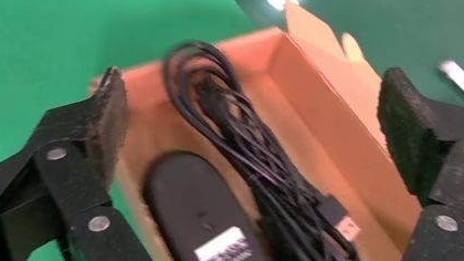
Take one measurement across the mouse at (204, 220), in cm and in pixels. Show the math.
Physical span ≈ 6.5 cm
Edges: (164, 242), (239, 203)
Apparent span = sqrt((239 - 164)^2 + (242 - 203)^2) = 85 px
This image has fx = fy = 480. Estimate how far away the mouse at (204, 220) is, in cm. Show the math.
Depth = focal length * physical span / apparent span = 480 * 6.5 / 85 = 36.7 cm
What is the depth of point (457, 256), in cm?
7.8
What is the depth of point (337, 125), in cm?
43.7
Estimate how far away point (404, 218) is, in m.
0.405
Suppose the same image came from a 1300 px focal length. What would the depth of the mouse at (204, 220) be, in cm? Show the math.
Depth = focal length * physical span / apparent span = 1300 * 6.5 / 85 = 99.4 cm
